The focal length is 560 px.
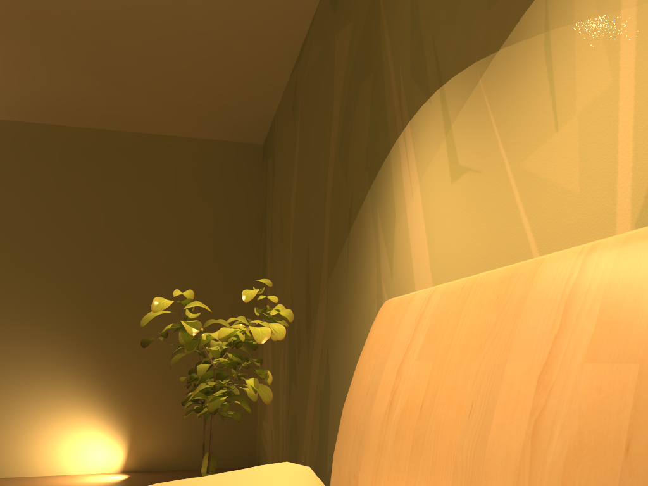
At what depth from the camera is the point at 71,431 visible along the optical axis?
3.71 metres

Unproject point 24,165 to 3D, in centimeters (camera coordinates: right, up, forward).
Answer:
(-211, 55, 396)

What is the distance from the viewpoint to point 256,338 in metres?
1.25

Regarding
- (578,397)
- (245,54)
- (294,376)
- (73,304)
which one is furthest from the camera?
(73,304)

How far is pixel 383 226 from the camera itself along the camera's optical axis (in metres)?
1.63

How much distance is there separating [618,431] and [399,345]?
64cm

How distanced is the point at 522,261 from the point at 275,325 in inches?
24.8

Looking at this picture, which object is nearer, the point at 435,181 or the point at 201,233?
the point at 435,181

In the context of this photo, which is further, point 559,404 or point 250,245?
point 250,245

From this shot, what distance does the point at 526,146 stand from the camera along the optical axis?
3.14 ft

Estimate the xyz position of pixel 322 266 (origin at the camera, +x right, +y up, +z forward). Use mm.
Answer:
(-7, -96, 2326)

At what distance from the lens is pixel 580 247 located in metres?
0.73

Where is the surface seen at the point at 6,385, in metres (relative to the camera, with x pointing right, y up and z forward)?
(-2.08, -0.93, 3.66)

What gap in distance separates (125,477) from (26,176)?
2.16 meters

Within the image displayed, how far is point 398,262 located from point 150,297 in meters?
2.89

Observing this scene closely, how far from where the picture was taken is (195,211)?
419 centimetres

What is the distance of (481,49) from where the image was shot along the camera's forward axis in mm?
1125

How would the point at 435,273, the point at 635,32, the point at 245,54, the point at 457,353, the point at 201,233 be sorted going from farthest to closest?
the point at 201,233
the point at 245,54
the point at 435,273
the point at 457,353
the point at 635,32

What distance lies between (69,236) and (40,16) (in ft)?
5.36

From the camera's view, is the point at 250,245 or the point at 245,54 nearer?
the point at 245,54

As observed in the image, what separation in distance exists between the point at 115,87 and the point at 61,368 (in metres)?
1.89

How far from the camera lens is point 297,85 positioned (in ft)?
10.2

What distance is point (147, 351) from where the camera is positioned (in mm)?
3918
